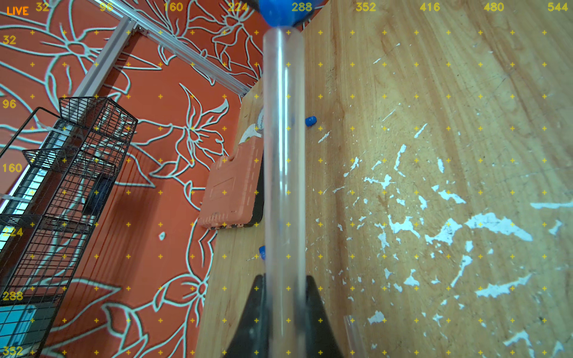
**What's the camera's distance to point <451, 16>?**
0.250m

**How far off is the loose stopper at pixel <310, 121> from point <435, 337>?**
0.327m

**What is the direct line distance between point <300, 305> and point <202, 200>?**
0.638m

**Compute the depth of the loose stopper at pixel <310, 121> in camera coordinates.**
0.392m

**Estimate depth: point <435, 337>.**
0.174m

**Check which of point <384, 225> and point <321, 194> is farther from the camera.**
point <321, 194>

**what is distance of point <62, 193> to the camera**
0.436m

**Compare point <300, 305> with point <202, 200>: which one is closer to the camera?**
point <300, 305>

